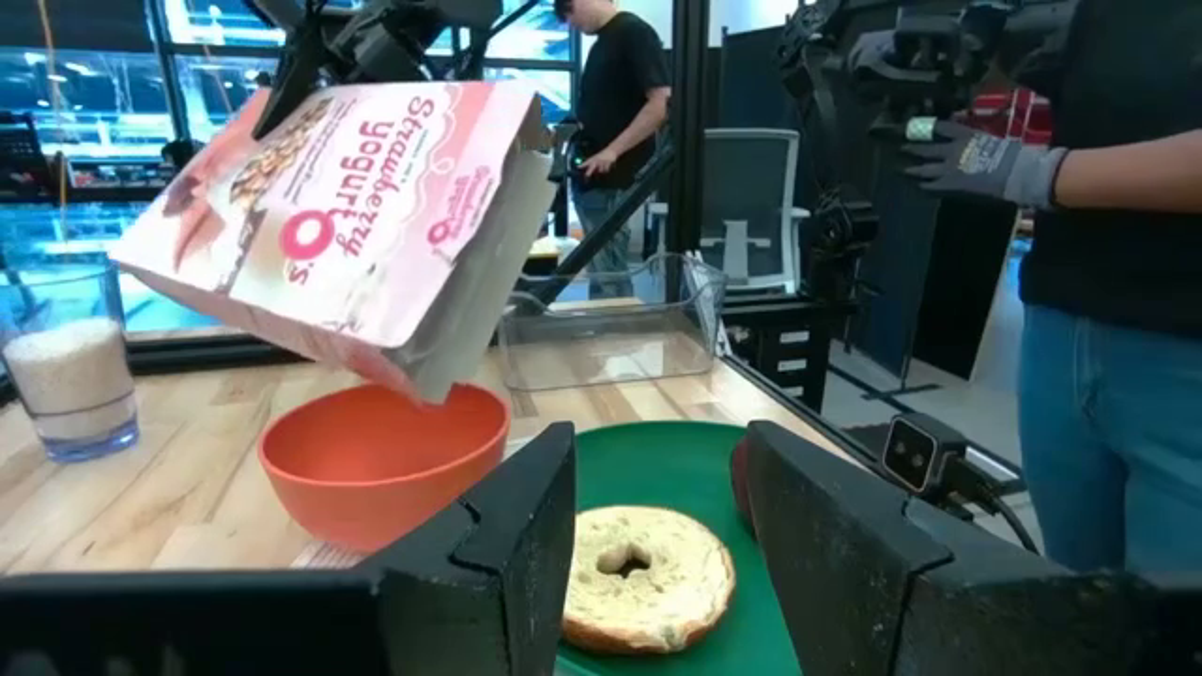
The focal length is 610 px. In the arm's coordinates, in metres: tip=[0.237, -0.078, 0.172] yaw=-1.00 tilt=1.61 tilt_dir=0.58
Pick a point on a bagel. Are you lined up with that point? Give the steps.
Bagel: pixel (648, 611)
Where the gripper would land if lowered straight down: below the picture
Error right in the picture ≈ 0.011 m
Error up in the picture ≈ 0.141 m
Picture right, in the arm's axes = (cos(yaw), sin(yaw)) = (cos(-1.00), sin(-1.00)) = (0.540, -0.841)
Picture up, in the arm's axes = (-sin(yaw), cos(yaw)) = (0.841, 0.540)
Move = error right × picture right + error up × picture up = 0.011 × (0.540, -0.841) + 0.141 × (0.841, 0.540) = (0.125, 0.067) m
Goal = tip + move = (0.237, -0.078) + (0.125, 0.067) = (0.362, -0.011) m
Length of the move = √(0.125² + 0.067²) = 0.142 m
Lined up (within 0.02 m)? 0.142 ≥ 0.02, so no
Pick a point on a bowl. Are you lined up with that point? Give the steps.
Bowl: pixel (372, 457)
Where the gripper would land if lowered straight down: below the picture
Error right in the picture ≈ -0.177 m
Error up in the picture ≈ 0.287 m
Picture right, in the arm's axes = (cos(yaw), sin(yaw)) = (cos(-1.00), sin(-1.00)) = (0.540, -0.841)
Picture up, in the arm's axes = (-sin(yaw), cos(yaw)) = (0.841, 0.540)
Move = error right × picture right + error up × picture up = -0.177 × (0.540, -0.841) + 0.287 × (0.841, 0.540) = (0.146, 0.304) m
Goal = tip + move = (0.237, -0.078) + (0.146, 0.304) = (0.383, 0.226) m
Length of the move = √(0.146² + 0.304²) = 0.337 m
Lined up (within 0.02 m)? 0.337 ≥ 0.02, so no
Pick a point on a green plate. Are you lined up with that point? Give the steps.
Green plate: pixel (648, 462)
Where the gripper would land if lowered straight down: below the picture
Error right in the picture ≈ 0.021 m
Error up in the picture ≈ 0.303 m
Picture right, in the arm's axes = (cos(yaw), sin(yaw)) = (cos(-1.00), sin(-1.00)) = (0.540, -0.841)
Picture up, in the arm's axes = (-sin(yaw), cos(yaw)) = (0.841, 0.540)
Move = error right × picture right + error up × picture up = 0.021 × (0.540, -0.841) + 0.303 × (0.841, 0.540) = (0.266, 0.146) m
Goal = tip + move = (0.237, -0.078) + (0.266, 0.146) = (0.503, 0.068) m
Length of the move = √(0.266² + 0.146²) = 0.303 m
Lined up (within 0.02 m)? 0.303 ≥ 0.02, so no
